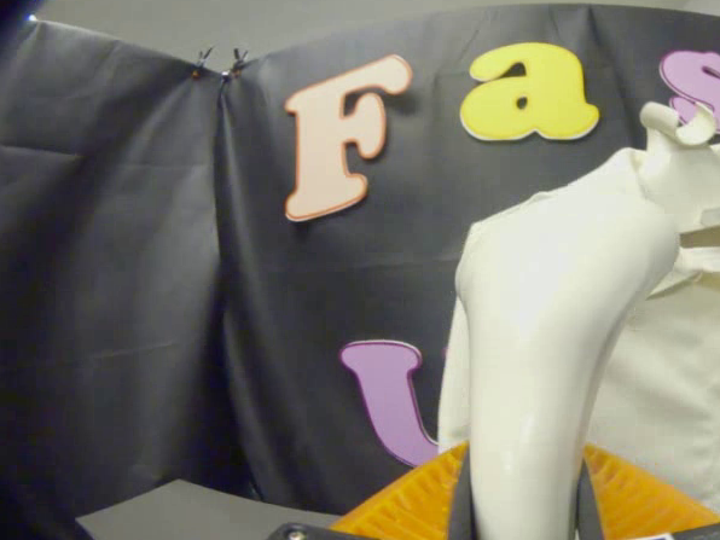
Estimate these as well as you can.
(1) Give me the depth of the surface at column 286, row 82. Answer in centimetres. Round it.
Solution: About 74 centimetres.
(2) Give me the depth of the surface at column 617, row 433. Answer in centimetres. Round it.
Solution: About 18 centimetres.
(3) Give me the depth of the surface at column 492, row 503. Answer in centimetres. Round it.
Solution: About 9 centimetres.
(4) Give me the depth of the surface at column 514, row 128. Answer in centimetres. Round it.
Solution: About 55 centimetres.
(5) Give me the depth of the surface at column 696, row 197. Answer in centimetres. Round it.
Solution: About 19 centimetres.
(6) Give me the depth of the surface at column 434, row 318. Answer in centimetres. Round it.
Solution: About 60 centimetres.
